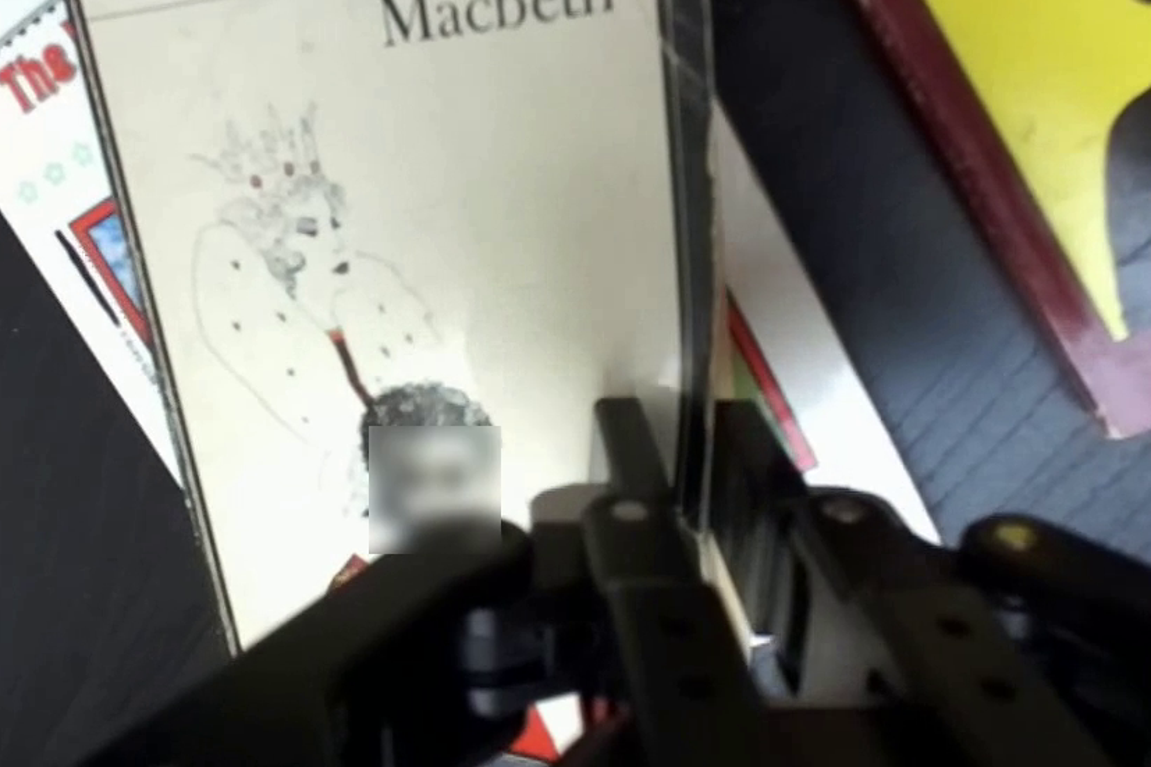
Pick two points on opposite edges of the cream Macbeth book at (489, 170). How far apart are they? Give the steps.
True size: about 11.1 cm
Opposite edges: (139, 257), (707, 116)
Apparent size = sqrt((707 - 139)^2 + (257 - 116)^2) = 585 px
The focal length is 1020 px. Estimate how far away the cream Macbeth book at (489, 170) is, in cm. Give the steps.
Distance = focal length * true size / apparent size = 1020 * 11.1 / 585 = 19.4 cm
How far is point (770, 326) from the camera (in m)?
0.191
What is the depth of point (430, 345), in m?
0.193
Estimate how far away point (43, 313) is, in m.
0.224
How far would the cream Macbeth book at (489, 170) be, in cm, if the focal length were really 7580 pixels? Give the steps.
Distance = focal length * true size / apparent size = 7580 * 11.1 / 585 = 143.8 cm
